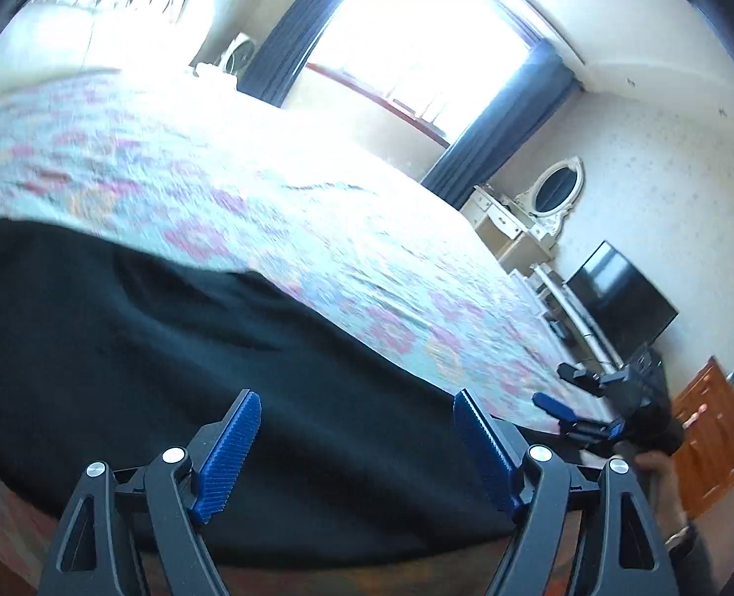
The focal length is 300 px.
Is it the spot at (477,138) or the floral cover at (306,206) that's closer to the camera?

the floral cover at (306,206)

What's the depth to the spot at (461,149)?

about 297.7 centimetres

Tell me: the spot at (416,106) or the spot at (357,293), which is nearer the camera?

the spot at (357,293)

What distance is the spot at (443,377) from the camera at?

about 38.4 centimetres

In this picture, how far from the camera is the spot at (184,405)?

about 17.1 centimetres

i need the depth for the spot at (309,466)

about 19.2 centimetres

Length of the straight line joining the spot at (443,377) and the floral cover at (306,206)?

about 38.6 centimetres

